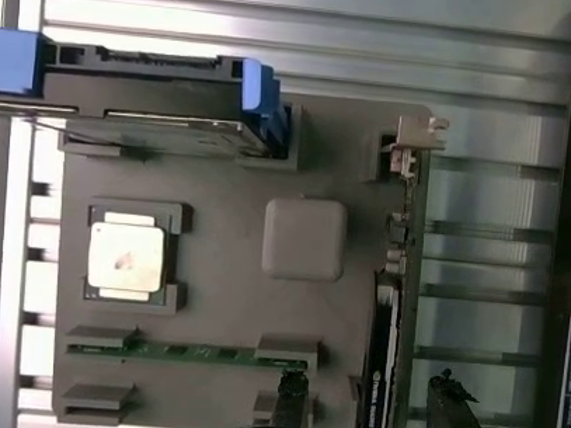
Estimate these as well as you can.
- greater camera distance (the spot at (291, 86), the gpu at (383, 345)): the spot at (291, 86)
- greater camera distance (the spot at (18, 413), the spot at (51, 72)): the spot at (18, 413)
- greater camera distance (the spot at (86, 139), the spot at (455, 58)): the spot at (455, 58)
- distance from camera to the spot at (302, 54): 13.4 inches
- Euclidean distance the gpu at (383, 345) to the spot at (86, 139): 7.1 inches
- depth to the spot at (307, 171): 13.2 inches
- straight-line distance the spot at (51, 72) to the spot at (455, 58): 9.3 inches
